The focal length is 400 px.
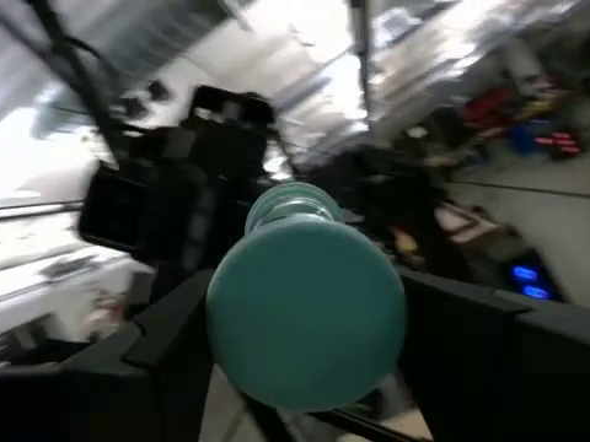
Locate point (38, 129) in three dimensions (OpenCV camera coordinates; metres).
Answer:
(-1.759, -0.629, 2.600)

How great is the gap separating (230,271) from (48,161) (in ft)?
11.440

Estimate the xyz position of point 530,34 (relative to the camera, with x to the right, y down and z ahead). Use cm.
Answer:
(282.4, -224.4, 499.5)

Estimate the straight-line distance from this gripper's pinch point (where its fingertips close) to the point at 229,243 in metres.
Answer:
0.151

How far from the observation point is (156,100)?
3.327 metres

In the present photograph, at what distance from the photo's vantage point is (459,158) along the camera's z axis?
5.407m

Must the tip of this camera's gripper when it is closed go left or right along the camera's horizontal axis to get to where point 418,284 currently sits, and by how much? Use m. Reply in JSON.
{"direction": "right", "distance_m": 0.024}

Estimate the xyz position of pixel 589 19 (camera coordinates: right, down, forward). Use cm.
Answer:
(334.4, -230.6, 478.5)

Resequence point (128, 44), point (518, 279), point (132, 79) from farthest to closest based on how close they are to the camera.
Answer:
point (132, 79) > point (128, 44) > point (518, 279)

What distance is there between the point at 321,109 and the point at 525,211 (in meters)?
2.488

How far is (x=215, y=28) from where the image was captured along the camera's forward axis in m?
2.838

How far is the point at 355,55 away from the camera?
13.588 feet

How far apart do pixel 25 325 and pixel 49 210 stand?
3.878 feet

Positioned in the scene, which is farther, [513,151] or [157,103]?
[513,151]

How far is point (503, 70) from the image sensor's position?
16.853ft

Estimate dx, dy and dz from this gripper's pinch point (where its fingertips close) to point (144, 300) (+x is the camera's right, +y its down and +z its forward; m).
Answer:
(-0.084, 0.025, 0.102)

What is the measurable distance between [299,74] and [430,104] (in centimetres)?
210.8

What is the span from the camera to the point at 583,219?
11.692ft

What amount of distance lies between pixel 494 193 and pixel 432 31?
2.164 m

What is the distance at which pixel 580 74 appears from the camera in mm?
4898

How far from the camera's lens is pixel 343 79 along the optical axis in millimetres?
4584

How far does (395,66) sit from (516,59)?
1565 mm

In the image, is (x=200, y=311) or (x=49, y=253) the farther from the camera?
(x=49, y=253)

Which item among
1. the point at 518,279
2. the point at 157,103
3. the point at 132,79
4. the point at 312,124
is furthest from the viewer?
the point at 312,124

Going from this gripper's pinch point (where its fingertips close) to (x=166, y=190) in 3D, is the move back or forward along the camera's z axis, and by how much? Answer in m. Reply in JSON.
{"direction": "forward", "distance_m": 0.149}

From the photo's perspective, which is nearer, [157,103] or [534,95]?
[157,103]

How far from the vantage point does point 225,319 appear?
3.33 inches
